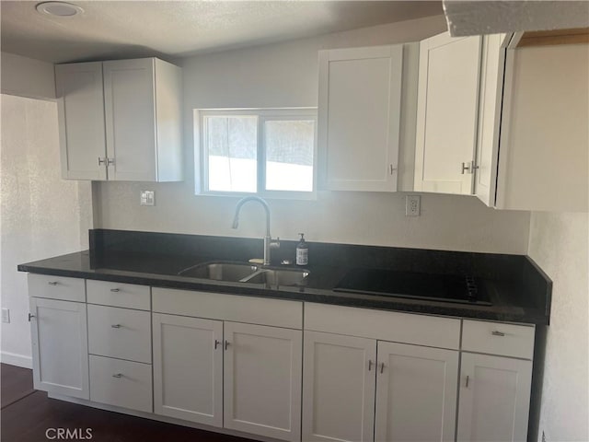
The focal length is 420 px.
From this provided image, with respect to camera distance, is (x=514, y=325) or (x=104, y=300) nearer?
(x=514, y=325)

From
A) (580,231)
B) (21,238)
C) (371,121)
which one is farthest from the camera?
(21,238)

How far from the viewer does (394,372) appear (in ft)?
6.36

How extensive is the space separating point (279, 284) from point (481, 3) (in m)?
2.02

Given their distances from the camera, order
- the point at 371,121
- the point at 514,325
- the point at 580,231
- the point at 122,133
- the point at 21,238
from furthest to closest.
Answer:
the point at 21,238 > the point at 122,133 > the point at 371,121 > the point at 514,325 > the point at 580,231

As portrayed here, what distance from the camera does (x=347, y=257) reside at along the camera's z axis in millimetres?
2525

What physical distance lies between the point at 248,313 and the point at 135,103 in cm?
144

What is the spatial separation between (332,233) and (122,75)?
159cm

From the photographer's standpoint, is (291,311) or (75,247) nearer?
(291,311)

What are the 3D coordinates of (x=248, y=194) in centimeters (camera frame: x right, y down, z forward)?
(-30, -17, 277)

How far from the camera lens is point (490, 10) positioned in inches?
26.5

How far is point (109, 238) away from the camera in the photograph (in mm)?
3002

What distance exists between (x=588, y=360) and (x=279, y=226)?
5.70 ft

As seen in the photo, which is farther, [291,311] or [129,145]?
[129,145]

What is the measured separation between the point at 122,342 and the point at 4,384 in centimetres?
123

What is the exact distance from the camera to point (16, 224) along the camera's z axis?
10.3ft

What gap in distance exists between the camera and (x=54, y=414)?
2.52m

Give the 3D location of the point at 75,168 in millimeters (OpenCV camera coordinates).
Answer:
(-1399, -339, 2705)

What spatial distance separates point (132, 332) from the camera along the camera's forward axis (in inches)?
92.7

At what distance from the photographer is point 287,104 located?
8.38 ft

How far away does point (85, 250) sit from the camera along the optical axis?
2973 millimetres

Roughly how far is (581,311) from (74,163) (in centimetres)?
278

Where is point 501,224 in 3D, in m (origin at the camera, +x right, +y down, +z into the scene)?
(1.11, 0.02, 2.26)
